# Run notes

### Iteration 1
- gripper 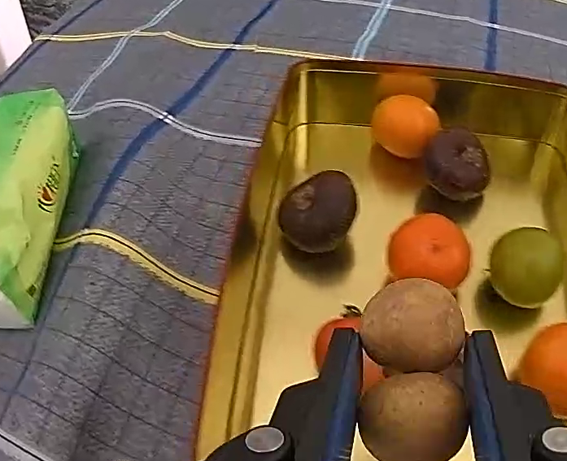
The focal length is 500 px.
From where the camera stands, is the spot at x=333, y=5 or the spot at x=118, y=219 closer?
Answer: the spot at x=118, y=219
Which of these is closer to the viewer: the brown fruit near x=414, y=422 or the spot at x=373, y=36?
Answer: the brown fruit near x=414, y=422

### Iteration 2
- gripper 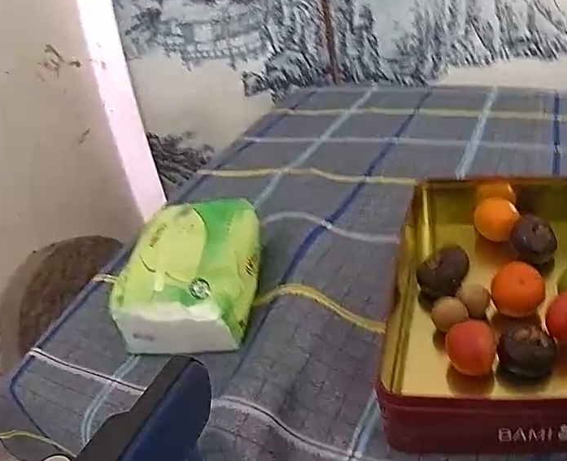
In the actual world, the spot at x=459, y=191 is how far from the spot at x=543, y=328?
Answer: 151 millimetres
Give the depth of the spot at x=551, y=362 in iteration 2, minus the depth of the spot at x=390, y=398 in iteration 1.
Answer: 169 millimetres
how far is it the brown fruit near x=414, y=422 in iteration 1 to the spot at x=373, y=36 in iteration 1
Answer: 362 millimetres
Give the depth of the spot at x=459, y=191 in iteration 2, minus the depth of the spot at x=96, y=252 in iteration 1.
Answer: 177 millimetres
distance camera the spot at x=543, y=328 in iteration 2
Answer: 306 millimetres
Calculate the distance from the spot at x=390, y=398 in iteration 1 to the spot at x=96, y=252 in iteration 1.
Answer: 180 millimetres
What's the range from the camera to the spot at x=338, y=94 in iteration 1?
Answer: 294 millimetres
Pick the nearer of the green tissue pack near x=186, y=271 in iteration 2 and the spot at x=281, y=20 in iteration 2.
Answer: the green tissue pack near x=186, y=271 in iteration 2
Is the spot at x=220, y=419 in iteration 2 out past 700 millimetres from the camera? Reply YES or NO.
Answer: NO
